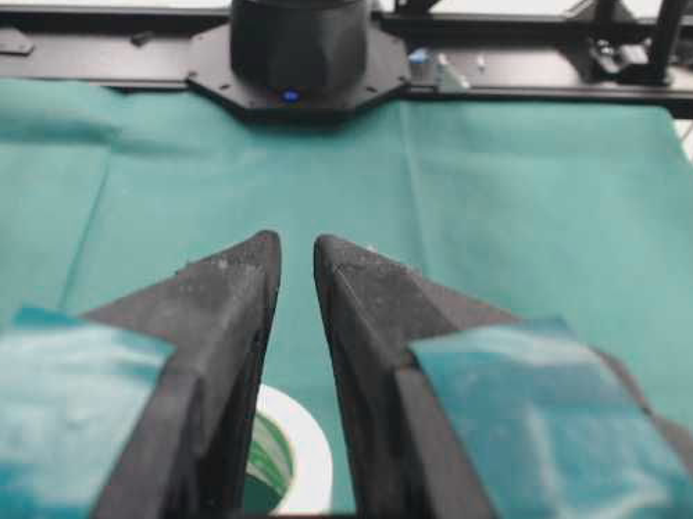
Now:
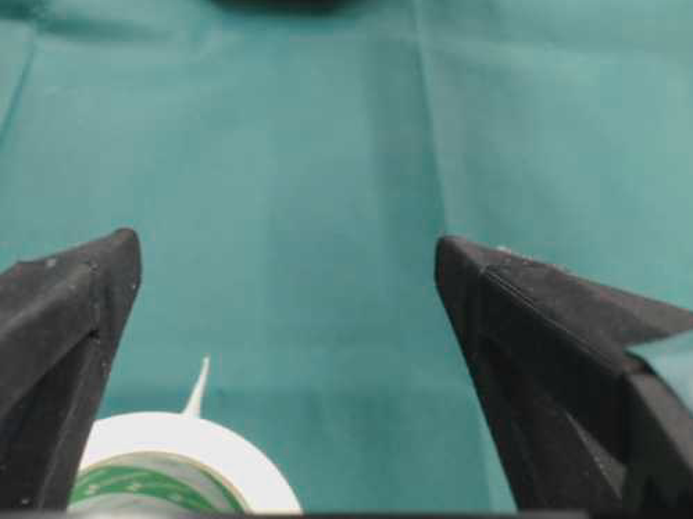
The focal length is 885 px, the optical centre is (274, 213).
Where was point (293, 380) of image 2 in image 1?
[313, 382]
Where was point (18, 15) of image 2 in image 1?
[97, 141]
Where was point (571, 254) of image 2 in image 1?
[524, 297]
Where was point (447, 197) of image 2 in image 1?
[429, 261]
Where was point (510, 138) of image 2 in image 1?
[478, 219]
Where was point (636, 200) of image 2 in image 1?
[576, 260]
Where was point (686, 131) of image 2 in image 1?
[617, 212]
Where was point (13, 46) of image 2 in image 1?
[93, 163]
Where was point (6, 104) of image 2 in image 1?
[90, 203]
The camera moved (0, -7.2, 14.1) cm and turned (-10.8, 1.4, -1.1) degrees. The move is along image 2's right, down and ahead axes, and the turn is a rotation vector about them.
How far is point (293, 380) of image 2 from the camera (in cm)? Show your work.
Match in image 1: (313, 382)
Lens distortion: small
Without the rotation = (313, 382) rotated by (10.8, -1.4, 1.1) degrees = (289, 214)
Disparity in y = 214 - 380 = -166 px
Pixels from centre = 214 - 213 = 1 px
Depth = (focal length × move down - pixels from centre × move ahead) / disparity = (885 × (-7.2) - 1 × 14.1) / (-166) = (-6372 - 14.1) / (-166) = -6386.1 / (-166) = 38.5 cm
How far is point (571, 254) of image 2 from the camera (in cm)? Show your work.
Match in image 1: (524, 297)
Lens distortion: small
Without the rotation = (524, 297) rotated by (10.8, -1.4, 1.1) degrees = (501, 134)
Disparity in y = 134 - 254 = -120 px
Pixels from centre = 134 - 213 = -79 px
Depth = (focal length × move down - pixels from centre × move ahead) / disparity = (885 × (-7.2) - (-79) × 14.1) / (-120) = (-6372 - (-1113.9)) / (-120) = -5258.1 / (-120) = 43.8 cm
